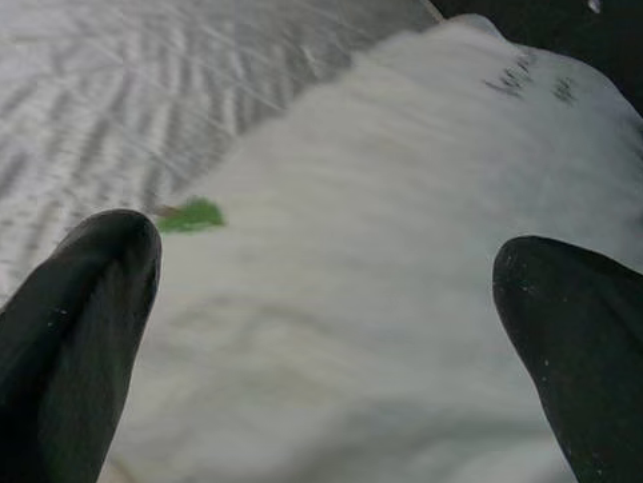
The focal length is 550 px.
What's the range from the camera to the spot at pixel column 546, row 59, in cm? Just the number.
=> 48
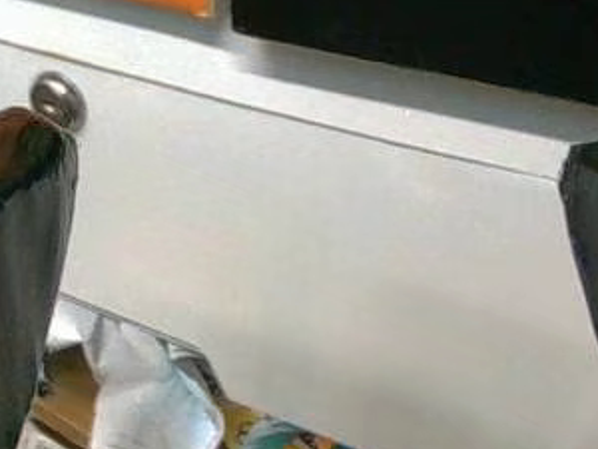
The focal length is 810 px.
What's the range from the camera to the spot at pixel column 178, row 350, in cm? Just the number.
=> 34
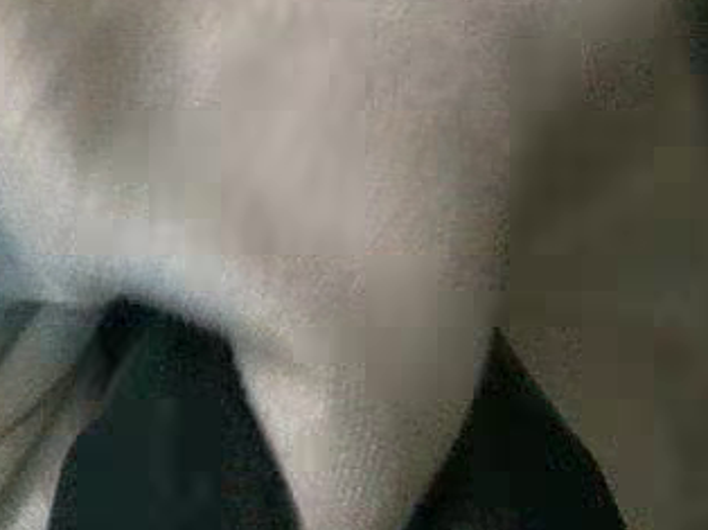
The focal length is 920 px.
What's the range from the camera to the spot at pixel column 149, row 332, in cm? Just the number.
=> 6
